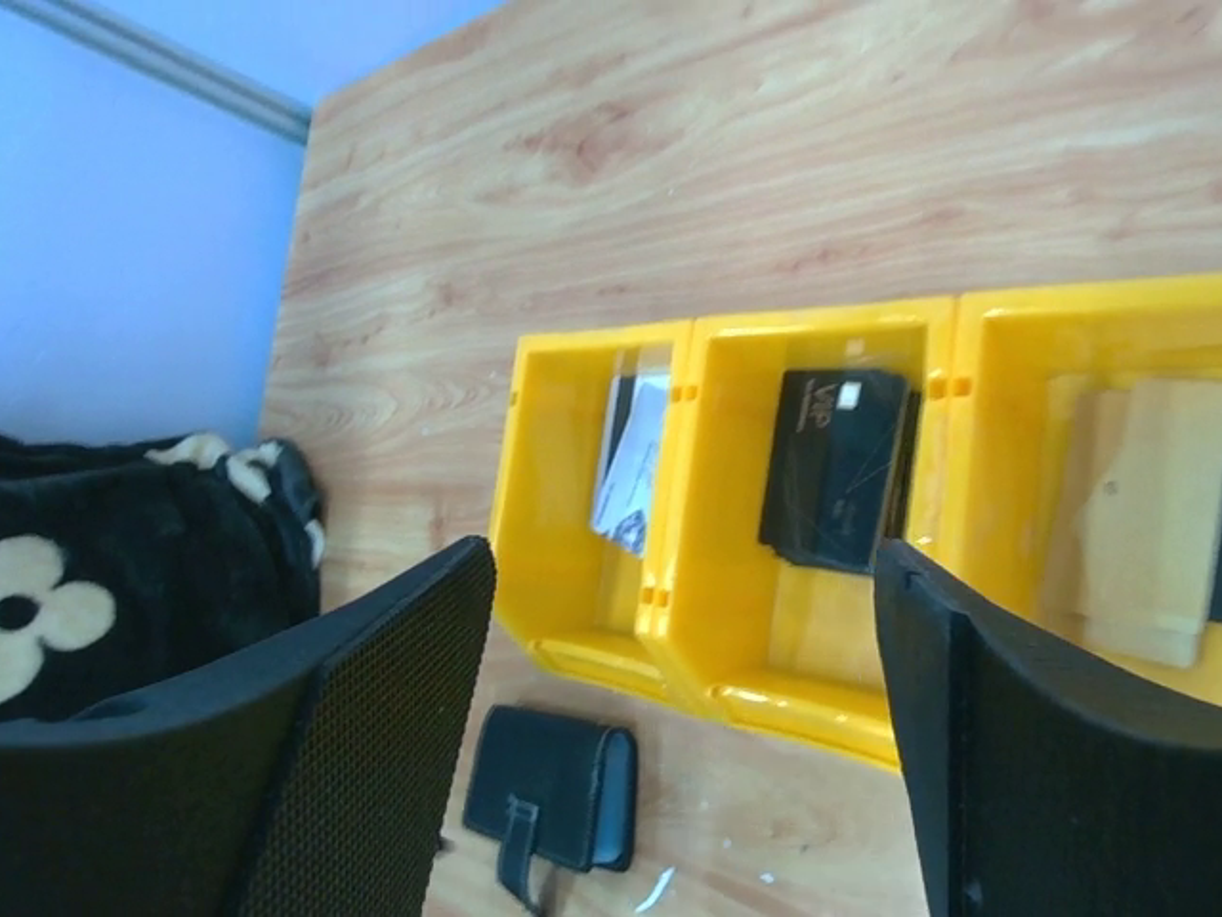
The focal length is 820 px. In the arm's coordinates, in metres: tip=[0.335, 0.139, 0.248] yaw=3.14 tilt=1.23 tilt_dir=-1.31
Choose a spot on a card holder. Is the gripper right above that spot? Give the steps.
Card holder: at (552, 793)
Going straight down, the gripper lands at: (1043, 631)
Error right in the image ~ -0.257 m
Error up in the image ~ -0.075 m
Image right, in the arm's axes = (cos(yaw), sin(yaw)) = (cos(3.14), sin(3.14)) = (-1.000, 0.002)
Image up, in the arm's axes = (-sin(yaw), cos(yaw)) = (-0.002, -1.000)
Move = error right * image right + error up * image up = -0.257 * (-1.000, 0.002) + (-0.075) * (-0.002, -1.000) = (0.257, 0.074) m
Target = tip + move = (0.335, 0.139) + (0.257, 0.074) = (0.592, 0.213) m
Length of the move = sqrt(0.257**2 + 0.074**2) = 0.267 m
Lined up (within 0.02 m)? 0.267 >= 0.02, so no
